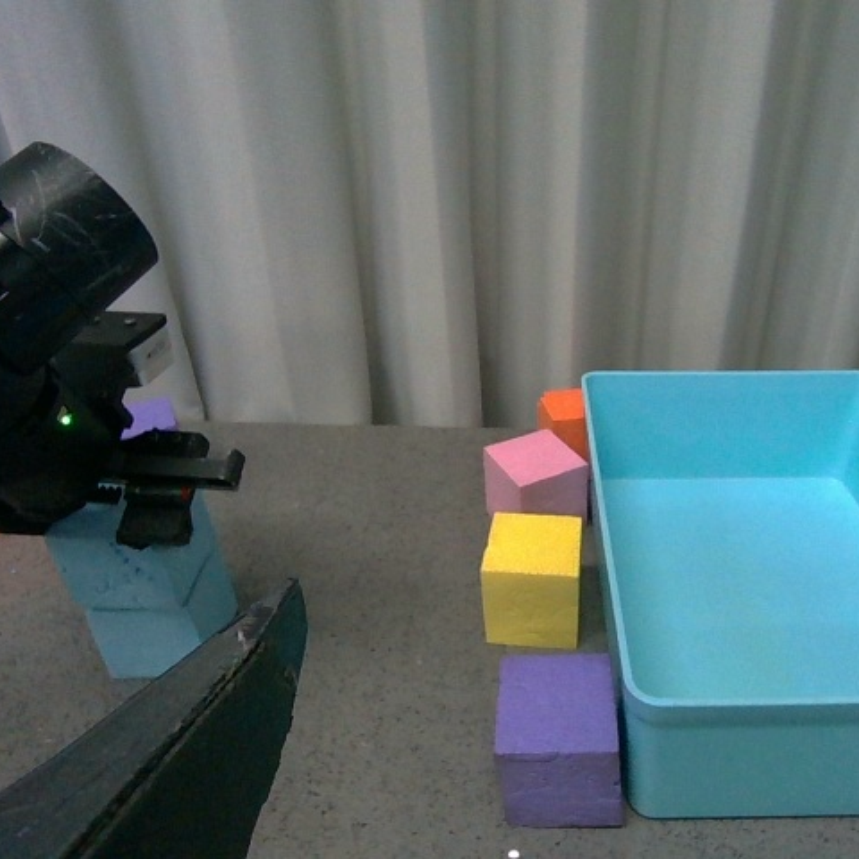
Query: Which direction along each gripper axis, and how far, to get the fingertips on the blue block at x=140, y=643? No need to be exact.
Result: Left 0.24 metres, down 0.25 metres, forward 0.23 metres.
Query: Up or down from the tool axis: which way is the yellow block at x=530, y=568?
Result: Down.
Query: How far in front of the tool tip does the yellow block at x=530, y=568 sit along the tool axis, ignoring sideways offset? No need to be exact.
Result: 0.26 metres.
